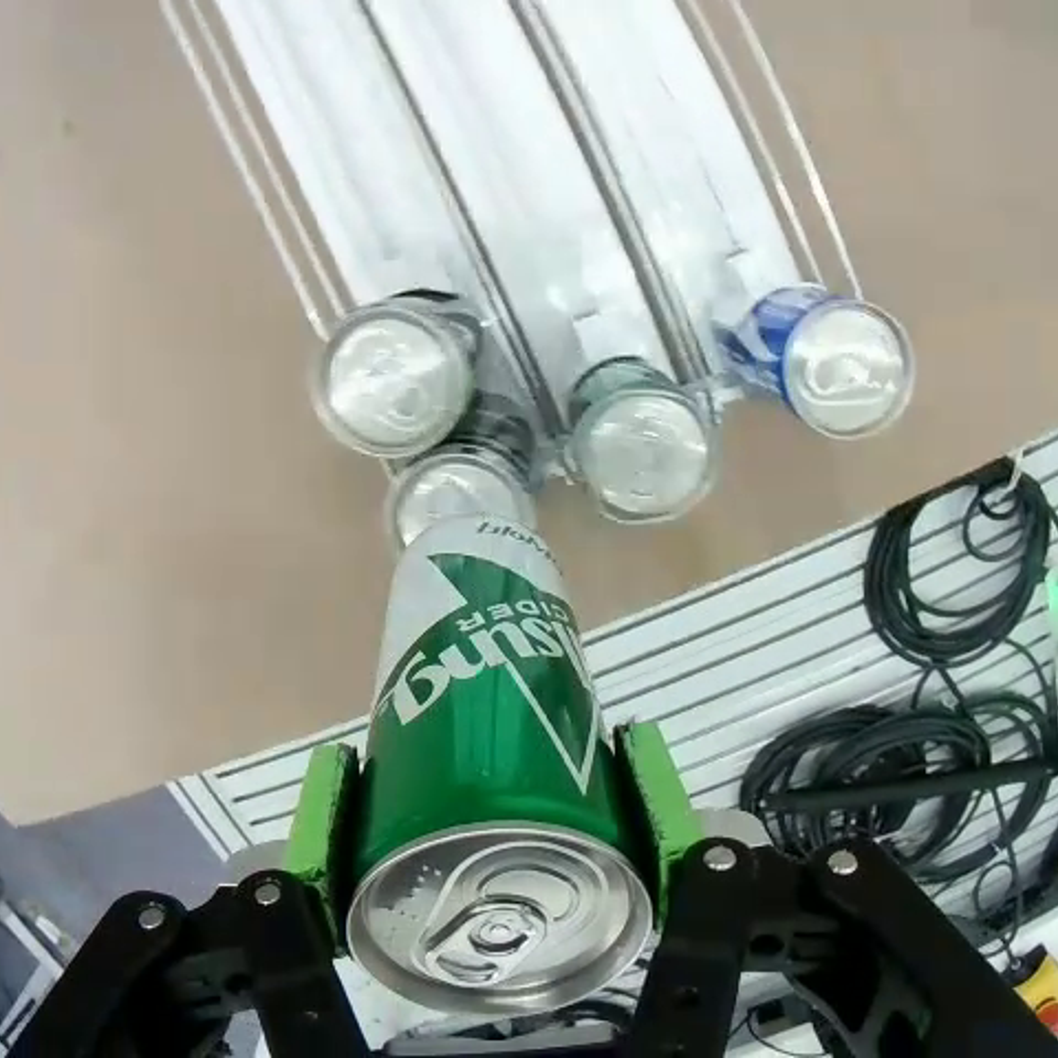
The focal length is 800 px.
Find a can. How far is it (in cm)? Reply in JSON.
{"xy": [499, 902], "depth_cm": 11.9}
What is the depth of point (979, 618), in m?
0.606
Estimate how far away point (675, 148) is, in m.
0.365
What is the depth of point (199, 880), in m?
1.710
